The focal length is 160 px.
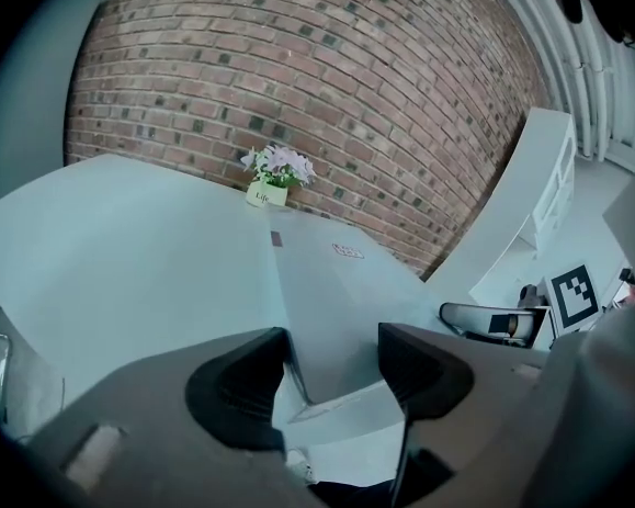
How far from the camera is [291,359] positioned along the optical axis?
0.267 ft

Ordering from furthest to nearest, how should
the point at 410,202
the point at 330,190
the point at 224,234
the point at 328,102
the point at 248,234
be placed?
the point at 410,202, the point at 330,190, the point at 328,102, the point at 248,234, the point at 224,234

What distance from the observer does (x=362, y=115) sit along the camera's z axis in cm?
43.8

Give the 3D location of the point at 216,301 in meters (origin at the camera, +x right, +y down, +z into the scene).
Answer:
(-0.145, 0.068, 0.216)

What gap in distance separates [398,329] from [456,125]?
87.6 centimetres

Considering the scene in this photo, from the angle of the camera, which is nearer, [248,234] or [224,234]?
[224,234]

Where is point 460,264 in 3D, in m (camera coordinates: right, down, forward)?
(0.786, 0.067, 0.736)

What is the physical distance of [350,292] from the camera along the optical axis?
12.5 centimetres

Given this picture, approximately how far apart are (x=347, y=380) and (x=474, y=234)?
3.444 ft

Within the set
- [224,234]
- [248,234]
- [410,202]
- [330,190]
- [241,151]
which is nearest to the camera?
[224,234]

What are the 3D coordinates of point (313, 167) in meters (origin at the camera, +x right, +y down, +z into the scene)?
(-0.018, -0.299, 0.530)

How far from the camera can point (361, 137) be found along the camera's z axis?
48.3 centimetres

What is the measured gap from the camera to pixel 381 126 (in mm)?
462

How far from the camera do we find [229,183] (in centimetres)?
52.3

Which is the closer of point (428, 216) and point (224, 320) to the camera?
point (224, 320)

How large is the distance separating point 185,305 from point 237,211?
0.301 meters

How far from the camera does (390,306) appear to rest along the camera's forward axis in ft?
0.414

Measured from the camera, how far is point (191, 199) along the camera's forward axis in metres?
0.372

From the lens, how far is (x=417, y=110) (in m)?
0.423

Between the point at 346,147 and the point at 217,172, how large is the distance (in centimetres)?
45.1

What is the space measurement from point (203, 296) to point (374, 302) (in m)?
0.227

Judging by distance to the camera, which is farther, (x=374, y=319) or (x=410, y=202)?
(x=410, y=202)

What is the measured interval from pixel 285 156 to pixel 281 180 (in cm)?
6.6
